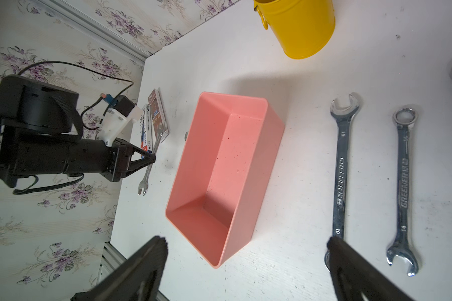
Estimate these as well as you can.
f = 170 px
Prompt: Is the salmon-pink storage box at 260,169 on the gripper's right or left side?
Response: Relative to the end effector, the salmon-pink storage box at 260,169 falls on the right.

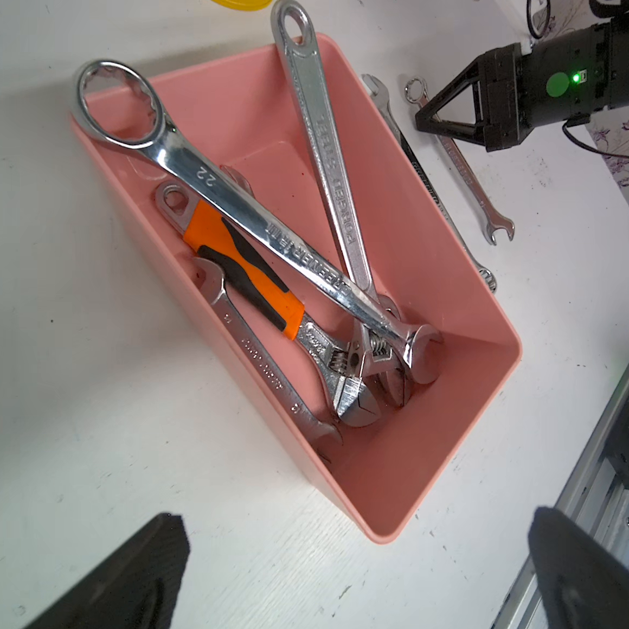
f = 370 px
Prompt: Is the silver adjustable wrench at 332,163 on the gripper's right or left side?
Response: Relative to the end effector, the silver adjustable wrench at 332,163 falls on the left.

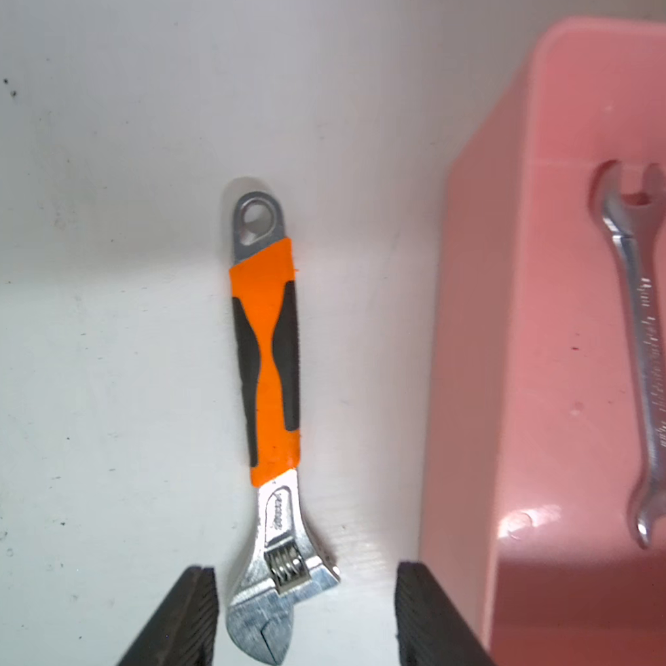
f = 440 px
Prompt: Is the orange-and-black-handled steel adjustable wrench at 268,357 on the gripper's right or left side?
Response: Relative to the end effector, the orange-and-black-handled steel adjustable wrench at 268,357 falls on the left.

